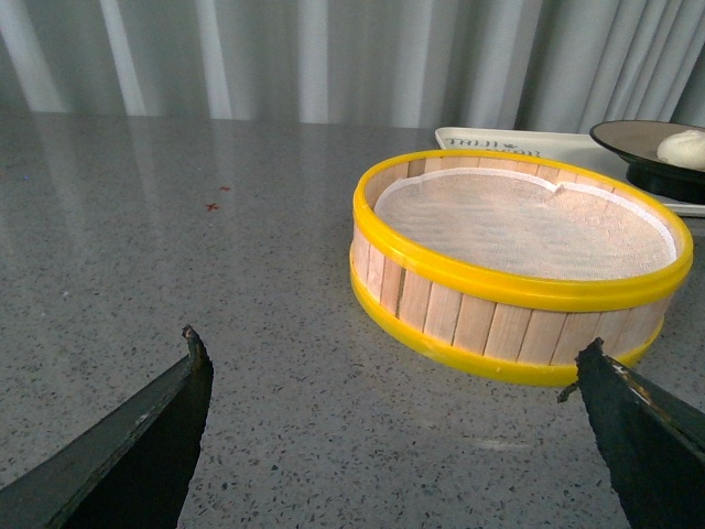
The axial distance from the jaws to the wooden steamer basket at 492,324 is 102 millimeters.
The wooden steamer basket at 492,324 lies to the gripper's right.
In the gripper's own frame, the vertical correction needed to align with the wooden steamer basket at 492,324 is 66 millimeters down.
